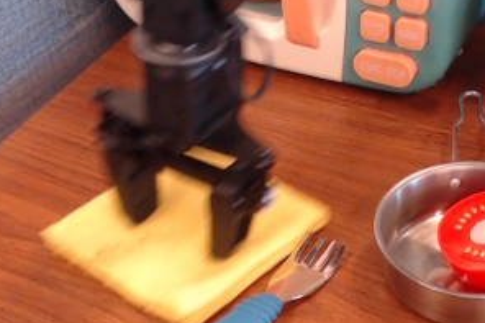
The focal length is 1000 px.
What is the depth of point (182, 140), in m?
0.467
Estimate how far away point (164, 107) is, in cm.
46.1
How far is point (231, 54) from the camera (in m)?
0.466
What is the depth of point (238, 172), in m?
0.470
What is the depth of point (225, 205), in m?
0.475
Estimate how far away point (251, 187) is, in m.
0.474
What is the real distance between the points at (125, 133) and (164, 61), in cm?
7.0
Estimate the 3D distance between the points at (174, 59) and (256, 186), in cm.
7.2
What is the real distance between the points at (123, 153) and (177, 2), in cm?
9.5
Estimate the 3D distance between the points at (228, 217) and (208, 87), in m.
0.061
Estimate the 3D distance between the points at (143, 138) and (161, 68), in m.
0.056
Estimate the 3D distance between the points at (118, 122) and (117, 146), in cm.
1.3
